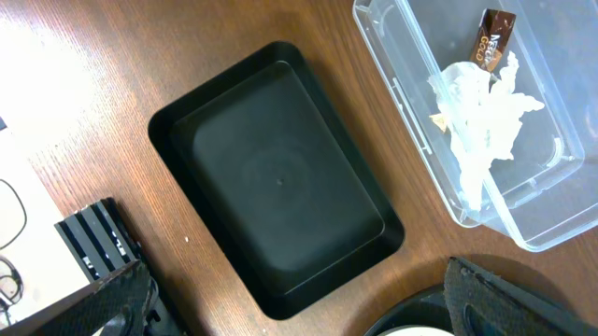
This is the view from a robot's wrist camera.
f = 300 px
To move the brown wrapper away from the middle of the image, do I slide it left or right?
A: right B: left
A: right
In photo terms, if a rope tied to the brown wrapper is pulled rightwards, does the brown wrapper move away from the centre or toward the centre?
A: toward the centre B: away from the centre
B: away from the centre
